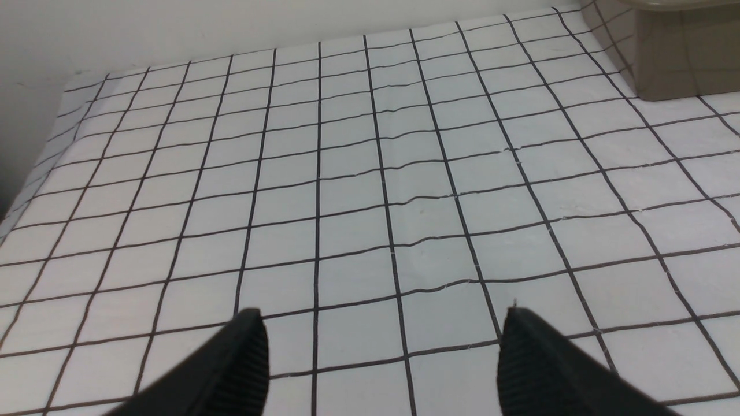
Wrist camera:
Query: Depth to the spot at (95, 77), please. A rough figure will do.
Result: approximately 58cm
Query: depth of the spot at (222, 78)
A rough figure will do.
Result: approximately 54cm
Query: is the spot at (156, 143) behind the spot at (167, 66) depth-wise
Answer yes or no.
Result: no
